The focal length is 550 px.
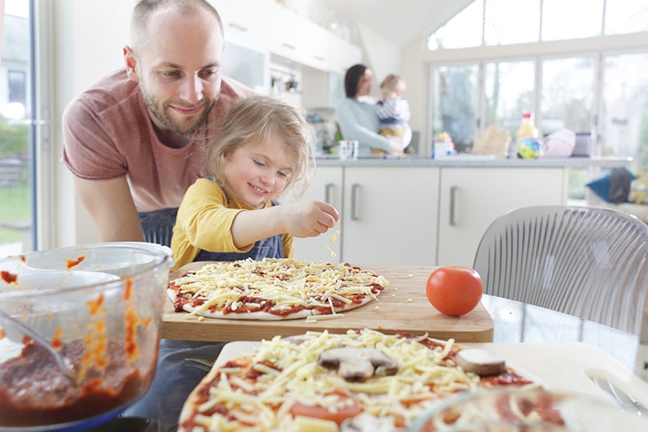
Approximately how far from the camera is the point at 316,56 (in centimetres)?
619

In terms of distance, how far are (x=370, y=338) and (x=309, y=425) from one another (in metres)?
0.25

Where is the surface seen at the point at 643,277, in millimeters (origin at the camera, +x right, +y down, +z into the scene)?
(740, 143, 1271)

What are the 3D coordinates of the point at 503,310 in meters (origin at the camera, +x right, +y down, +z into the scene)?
(0.36, 0.19, 1.11)

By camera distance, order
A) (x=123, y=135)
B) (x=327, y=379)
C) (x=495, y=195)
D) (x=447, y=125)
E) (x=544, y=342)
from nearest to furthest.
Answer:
(x=327, y=379), (x=544, y=342), (x=123, y=135), (x=495, y=195), (x=447, y=125)

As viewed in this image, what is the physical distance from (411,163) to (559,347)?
99.1 inches

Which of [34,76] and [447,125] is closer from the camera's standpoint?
[34,76]

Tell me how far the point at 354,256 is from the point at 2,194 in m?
2.17

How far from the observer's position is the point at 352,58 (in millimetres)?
7242

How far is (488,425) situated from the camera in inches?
12.9

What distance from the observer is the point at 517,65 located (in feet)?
26.2

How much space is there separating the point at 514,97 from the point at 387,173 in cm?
550

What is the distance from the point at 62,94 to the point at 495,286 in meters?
3.01

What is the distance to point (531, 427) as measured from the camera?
12.6 inches

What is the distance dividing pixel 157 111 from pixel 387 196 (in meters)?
1.92

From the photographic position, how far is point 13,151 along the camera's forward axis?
10.9 feet

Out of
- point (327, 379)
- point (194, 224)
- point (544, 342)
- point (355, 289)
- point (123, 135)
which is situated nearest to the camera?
point (327, 379)

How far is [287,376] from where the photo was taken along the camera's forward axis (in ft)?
2.03

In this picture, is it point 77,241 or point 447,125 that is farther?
point 447,125

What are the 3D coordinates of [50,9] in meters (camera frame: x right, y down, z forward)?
(-1.70, -1.28, 3.41)

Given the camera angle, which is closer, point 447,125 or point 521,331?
point 521,331

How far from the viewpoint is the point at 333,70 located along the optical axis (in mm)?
6680

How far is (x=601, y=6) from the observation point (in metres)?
7.56
